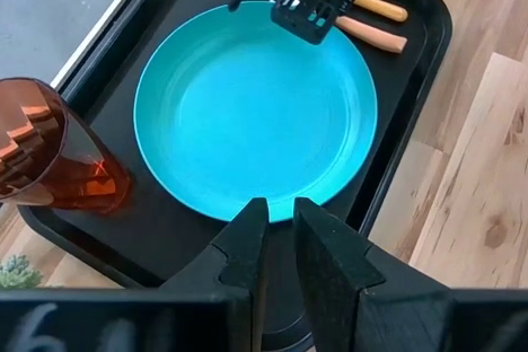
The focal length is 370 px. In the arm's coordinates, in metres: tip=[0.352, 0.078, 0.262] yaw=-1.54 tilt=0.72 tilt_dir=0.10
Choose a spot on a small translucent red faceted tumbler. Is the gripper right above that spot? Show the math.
Small translucent red faceted tumbler: pixel (29, 167)
Going straight down, the gripper lands at: (281, 271)
Gap right in the picture ~ -0.211 m
Gap up in the picture ~ 0.080 m
Picture right, in the arm's axes = (cos(yaw), sin(yaw)) = (cos(-1.54), sin(-1.54)) = (0.031, -1.000)
Picture up, in the arm's axes = (-sin(yaw), cos(yaw)) = (1.000, 0.031)
Move = gap right * picture right + gap up * picture up = -0.211 * (0.031, -1.000) + 0.080 * (1.000, 0.031) = (0.073, 0.213) m
Goal = tip + move = (0.352, 0.078) + (0.073, 0.213) = (0.425, 0.291) m
Length of the move = sqrt(0.073**2 + 0.213**2) = 0.225 m
Lined up (within 0.02 m)? 0.225 >= 0.02, so no
